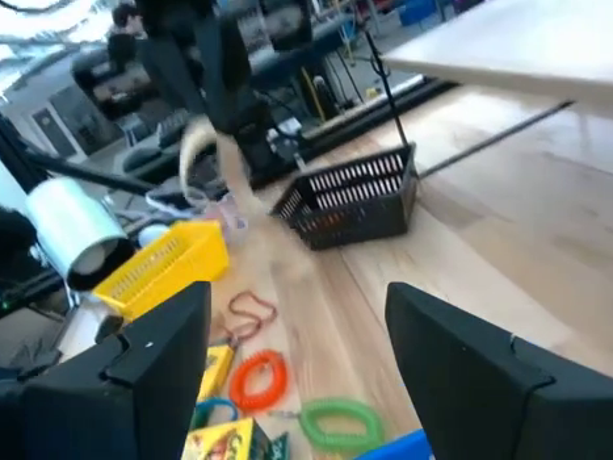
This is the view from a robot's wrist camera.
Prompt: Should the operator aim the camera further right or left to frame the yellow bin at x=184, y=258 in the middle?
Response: left

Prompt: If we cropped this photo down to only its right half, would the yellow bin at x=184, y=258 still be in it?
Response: no

